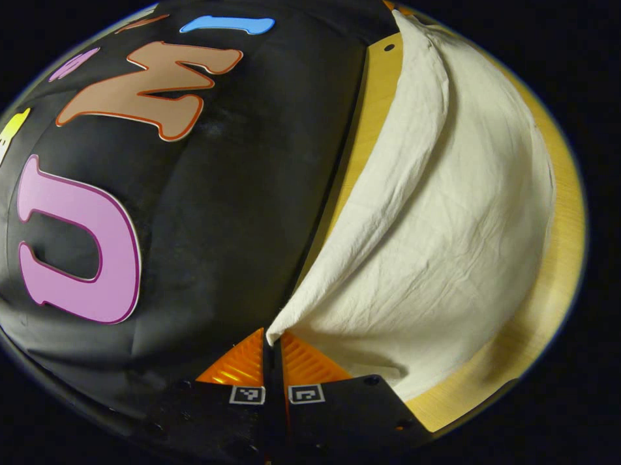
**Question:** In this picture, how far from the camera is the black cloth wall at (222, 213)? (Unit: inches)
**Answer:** 12.4 inches

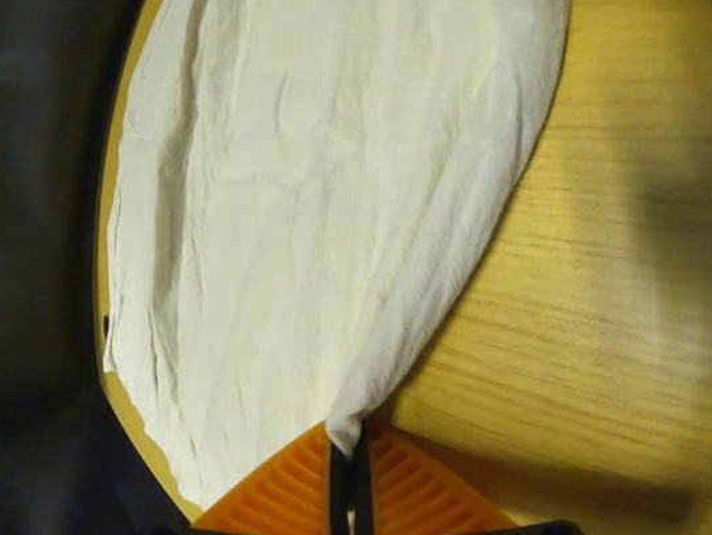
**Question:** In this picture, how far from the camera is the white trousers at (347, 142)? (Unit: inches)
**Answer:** 5.4 inches

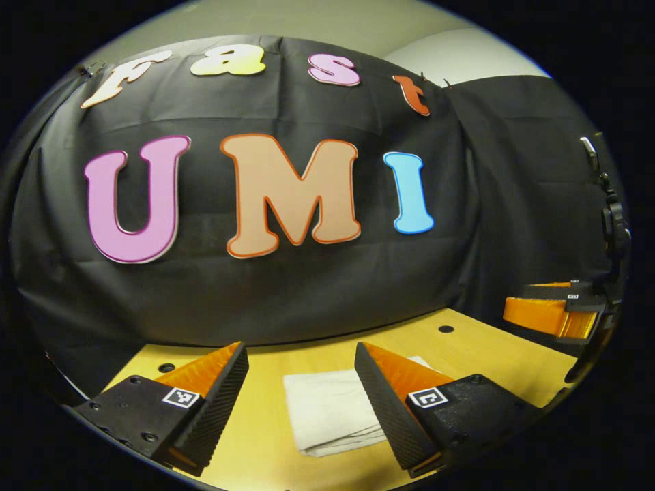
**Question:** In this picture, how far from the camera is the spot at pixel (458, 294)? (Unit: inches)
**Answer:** 32.4 inches

